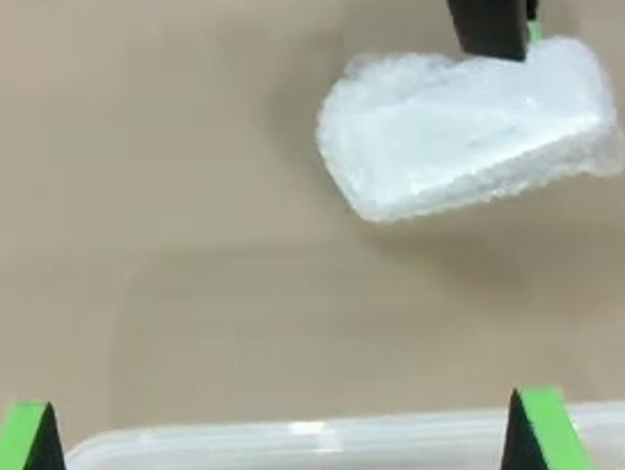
How far away does the wrapped clock at 470,129 sit from the point where this was shot? Measure in centimeters. Round it. Number only.
41

The surface at 298,5 — depth? Measure in centimeters. Round it. Number only.
53

please estimate depth for the surface at 392,85
Measure in centimeters. Round it. Number only.
42

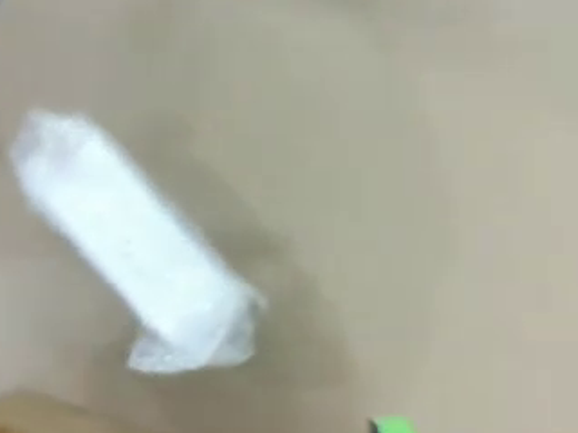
How far away does the surface at 316,76 sit from the point where this was shot? Measure in centimeters. Round it. Number only.
45

The surface at 107,217 — depth? Measure in centimeters. Round it. Number only.
36

please estimate depth for the surface at 201,85
Measure in centimeters. Round it. Number only.
45

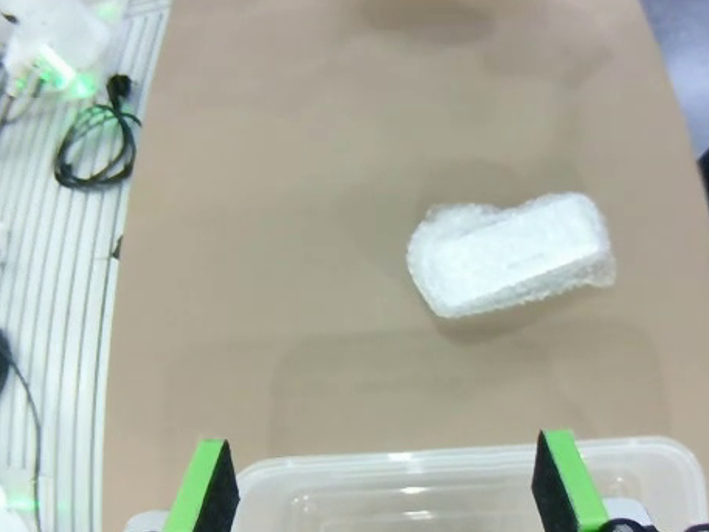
How far away does the bin at 453,461 sit from the point where this was shot? Measure in centimeters. Round it. Number only.
34

The surface at 655,234 — depth? Measure in centimeters. Round it. Number only.
47

please estimate depth for the surface at 688,17
Measure in centimeters. Round it. Number only.
164

